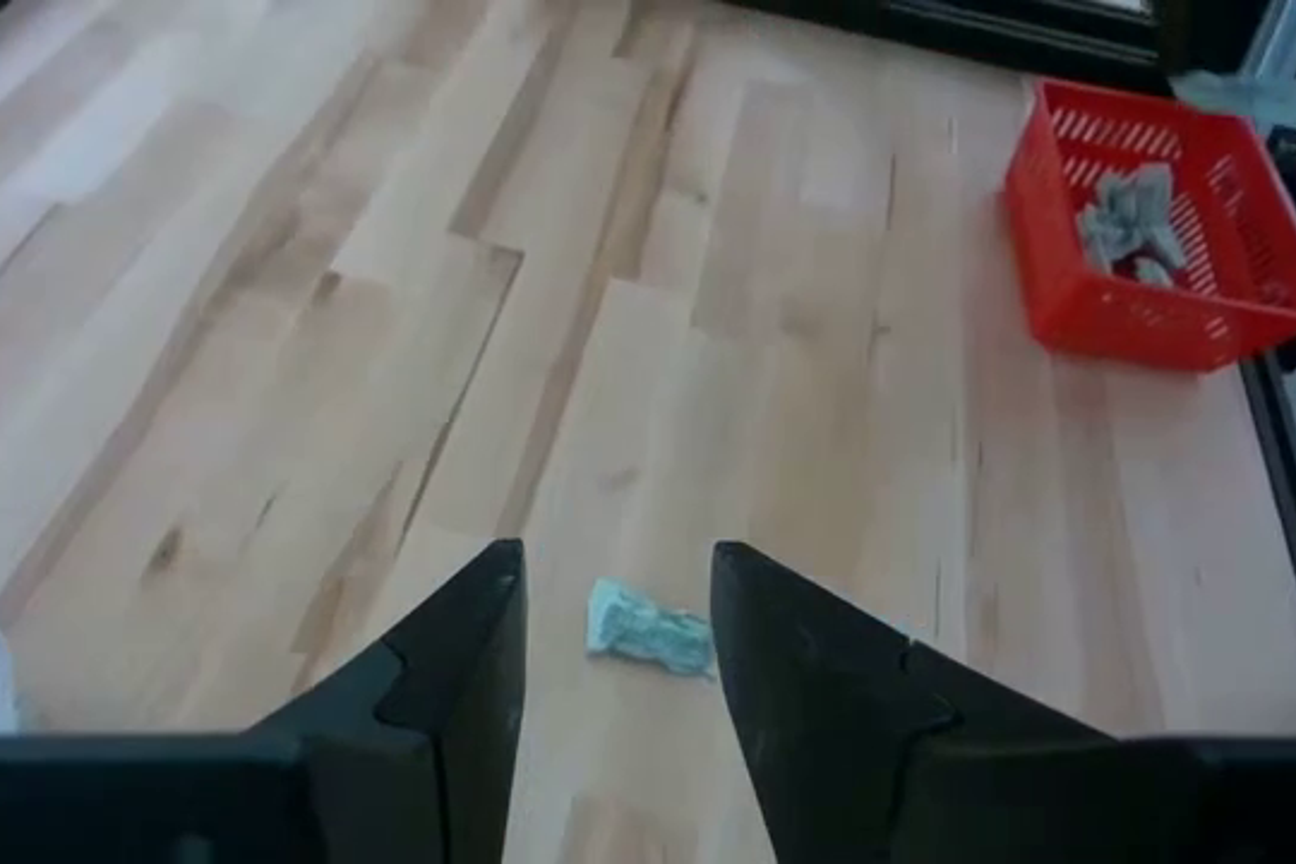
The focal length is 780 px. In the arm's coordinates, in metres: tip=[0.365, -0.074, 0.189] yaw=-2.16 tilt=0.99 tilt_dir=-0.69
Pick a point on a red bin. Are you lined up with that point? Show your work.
Red bin: pixel (1234, 308)
Spot straight below the gripper: (507, 818)
Offset right in the image ≈ 0.305 m
Offset up in the image ≈ 0.195 m
Image right, in the arm's axes = (cos(yaw), sin(yaw)) = (cos(-2.16), sin(-2.16)) = (-0.556, -0.831)
Image up, in the arm's axes = (-sin(yaw), cos(yaw)) = (0.831, -0.556)
Move = offset right * image right + offset up * image up = 0.305 * (-0.556, -0.831) + 0.195 * (0.831, -0.556) = (-0.008, -0.362) m
Target = tip + move = (0.365, -0.074) + (-0.008, -0.362) = (0.357, -0.436) m
Distance to move = sqrt((-0.008)^2 + (-0.362)^2) = 0.362 m
Lined up (within 0.02 m)? 0.362 >= 0.02, so no
